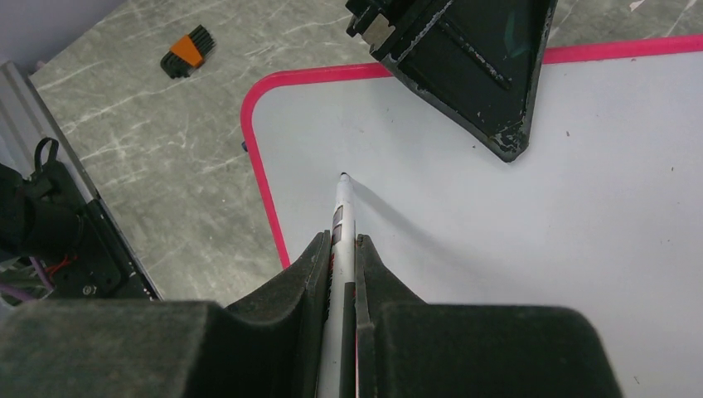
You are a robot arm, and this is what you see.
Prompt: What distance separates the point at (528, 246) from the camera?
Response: About 195 millimetres.

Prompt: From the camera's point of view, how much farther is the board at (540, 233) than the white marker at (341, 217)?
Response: About 37 millimetres.

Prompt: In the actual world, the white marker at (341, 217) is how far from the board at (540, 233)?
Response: About 111 millimetres.

